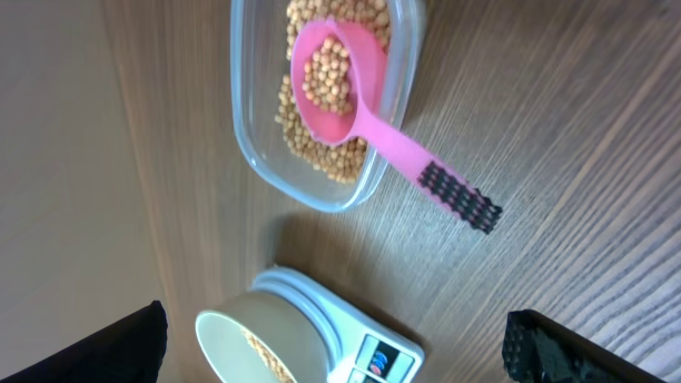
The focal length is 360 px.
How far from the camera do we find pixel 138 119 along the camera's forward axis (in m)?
0.486

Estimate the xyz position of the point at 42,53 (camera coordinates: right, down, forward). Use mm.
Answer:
(-323, -149, 389)

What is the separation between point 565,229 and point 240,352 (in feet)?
1.299

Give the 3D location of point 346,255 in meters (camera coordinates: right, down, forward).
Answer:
(0.006, 0.066, 0.370)

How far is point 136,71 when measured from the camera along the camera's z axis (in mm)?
439

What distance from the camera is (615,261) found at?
22.8 centimetres

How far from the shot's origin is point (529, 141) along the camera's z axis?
227 millimetres

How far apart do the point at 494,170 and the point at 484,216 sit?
103 millimetres

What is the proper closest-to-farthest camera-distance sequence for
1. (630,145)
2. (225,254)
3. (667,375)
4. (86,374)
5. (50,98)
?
(86,374) → (630,145) → (667,375) → (50,98) → (225,254)

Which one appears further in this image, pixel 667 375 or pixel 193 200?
pixel 193 200

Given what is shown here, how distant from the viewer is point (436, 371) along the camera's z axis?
1.219 ft

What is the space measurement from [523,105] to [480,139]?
0.114ft

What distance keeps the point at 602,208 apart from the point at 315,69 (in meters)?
0.204

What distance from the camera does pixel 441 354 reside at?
0.357m

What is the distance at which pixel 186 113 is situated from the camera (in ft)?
1.370

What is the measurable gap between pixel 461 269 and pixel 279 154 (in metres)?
0.175

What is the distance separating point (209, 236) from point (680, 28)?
0.513 metres

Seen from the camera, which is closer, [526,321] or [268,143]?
[526,321]

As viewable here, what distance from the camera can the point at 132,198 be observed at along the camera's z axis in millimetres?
569

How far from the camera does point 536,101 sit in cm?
21.5

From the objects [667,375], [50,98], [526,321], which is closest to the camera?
[526,321]

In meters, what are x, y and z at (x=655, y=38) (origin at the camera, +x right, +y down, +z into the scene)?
(0.154, -0.075, 0.174)

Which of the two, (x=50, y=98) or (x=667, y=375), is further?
(x=50, y=98)
